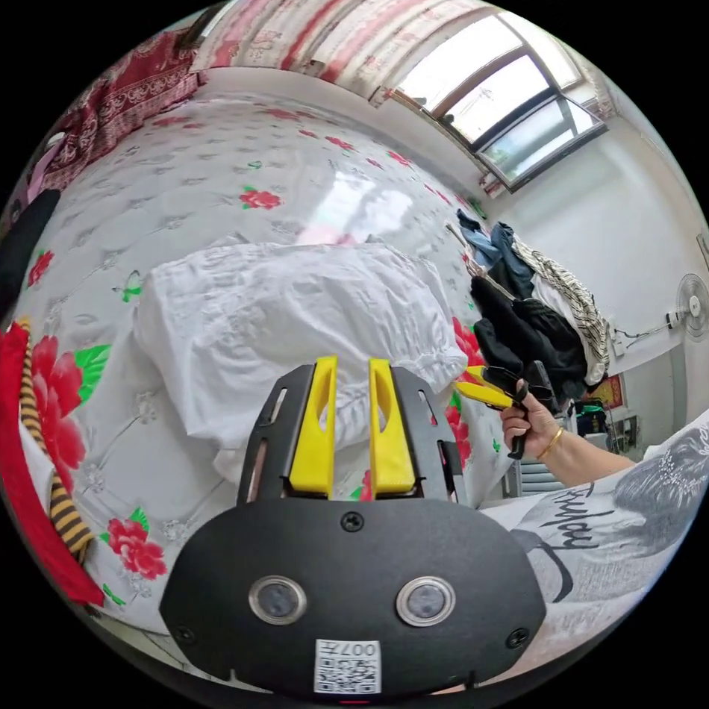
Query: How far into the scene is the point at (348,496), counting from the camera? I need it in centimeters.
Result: About 22.8 cm.
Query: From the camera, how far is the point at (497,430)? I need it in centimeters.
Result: About 43.8 cm.
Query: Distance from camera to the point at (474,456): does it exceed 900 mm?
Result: Nope.
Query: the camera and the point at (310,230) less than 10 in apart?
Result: Nope.
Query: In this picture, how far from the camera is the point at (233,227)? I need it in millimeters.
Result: About 276 mm.
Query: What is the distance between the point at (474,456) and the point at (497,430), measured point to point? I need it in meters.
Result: About 0.137 m.
